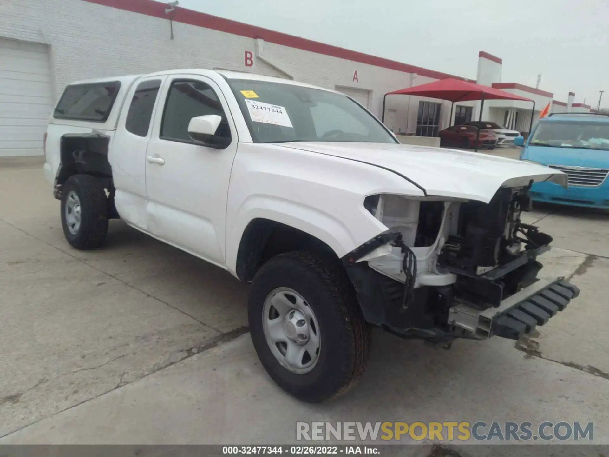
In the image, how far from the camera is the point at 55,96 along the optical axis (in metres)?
12.6

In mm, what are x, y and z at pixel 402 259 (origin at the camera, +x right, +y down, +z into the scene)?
(480, 150, 2215)

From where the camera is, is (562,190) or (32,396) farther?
(562,190)

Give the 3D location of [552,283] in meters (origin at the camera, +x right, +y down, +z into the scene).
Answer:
(1.52, 0.33, 2.76)

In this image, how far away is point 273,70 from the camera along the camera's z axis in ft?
59.1

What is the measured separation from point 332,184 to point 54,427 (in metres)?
1.91

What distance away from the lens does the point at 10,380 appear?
8.84 feet

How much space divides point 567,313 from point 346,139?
8.15 feet

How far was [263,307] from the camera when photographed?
275 centimetres

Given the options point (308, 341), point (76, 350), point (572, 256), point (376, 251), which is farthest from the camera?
point (572, 256)

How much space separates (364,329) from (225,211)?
49.0 inches

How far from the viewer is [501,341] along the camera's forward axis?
3500 millimetres

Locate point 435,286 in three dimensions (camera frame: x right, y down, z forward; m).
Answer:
(0.66, 0.29, 2.27)

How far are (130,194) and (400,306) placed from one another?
9.94 feet

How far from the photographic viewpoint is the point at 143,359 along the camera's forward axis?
2.98 meters

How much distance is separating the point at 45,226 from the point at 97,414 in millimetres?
4424

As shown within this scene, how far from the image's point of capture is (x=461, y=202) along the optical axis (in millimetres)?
2371

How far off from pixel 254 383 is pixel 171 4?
14.2 metres

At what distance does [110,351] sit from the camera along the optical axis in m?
3.06

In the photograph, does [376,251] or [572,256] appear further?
[572,256]

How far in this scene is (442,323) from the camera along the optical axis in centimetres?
229

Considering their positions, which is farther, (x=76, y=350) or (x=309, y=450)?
(x=76, y=350)

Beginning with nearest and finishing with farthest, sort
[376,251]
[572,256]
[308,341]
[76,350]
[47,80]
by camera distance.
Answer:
[376,251], [308,341], [76,350], [572,256], [47,80]
